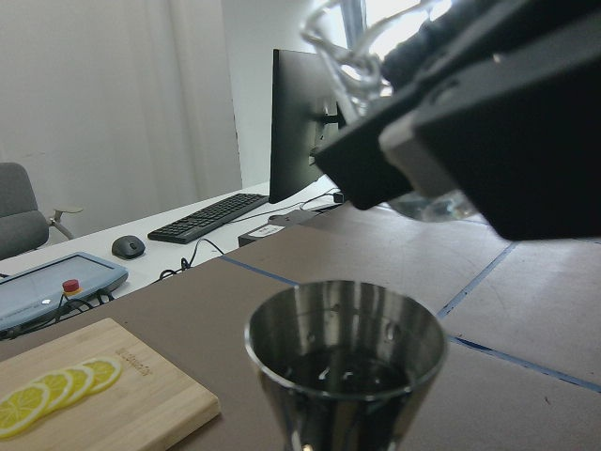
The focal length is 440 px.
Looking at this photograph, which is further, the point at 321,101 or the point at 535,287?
the point at 321,101

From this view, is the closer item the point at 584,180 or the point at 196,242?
the point at 584,180

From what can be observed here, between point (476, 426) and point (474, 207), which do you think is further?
point (476, 426)

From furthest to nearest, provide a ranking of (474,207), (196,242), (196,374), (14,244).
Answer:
(14,244) → (196,242) → (196,374) → (474,207)

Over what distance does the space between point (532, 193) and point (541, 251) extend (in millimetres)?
703

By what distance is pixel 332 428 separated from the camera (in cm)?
17.2

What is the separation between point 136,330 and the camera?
1.836ft

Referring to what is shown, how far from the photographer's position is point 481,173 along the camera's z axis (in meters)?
0.101

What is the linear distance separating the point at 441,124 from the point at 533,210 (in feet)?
0.096

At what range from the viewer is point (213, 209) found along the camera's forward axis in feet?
4.506

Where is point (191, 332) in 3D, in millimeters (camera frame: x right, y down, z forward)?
(-138, 131, 549)

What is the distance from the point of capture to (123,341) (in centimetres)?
50.7

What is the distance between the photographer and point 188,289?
66.2 cm

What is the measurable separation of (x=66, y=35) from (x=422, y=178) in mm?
2663

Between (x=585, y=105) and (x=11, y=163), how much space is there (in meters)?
2.414

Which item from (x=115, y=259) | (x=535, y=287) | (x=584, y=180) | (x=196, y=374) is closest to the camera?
(x=584, y=180)

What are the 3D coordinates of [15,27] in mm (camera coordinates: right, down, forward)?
(-1373, -962, 2082)

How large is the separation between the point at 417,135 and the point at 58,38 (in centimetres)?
265.3

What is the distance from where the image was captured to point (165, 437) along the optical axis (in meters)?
0.370

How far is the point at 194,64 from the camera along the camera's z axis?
92.54 inches

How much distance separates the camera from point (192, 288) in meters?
0.665

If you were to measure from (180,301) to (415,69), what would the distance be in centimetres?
53.1

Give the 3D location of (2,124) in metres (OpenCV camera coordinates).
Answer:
(-1.450, -0.502, 2.108)
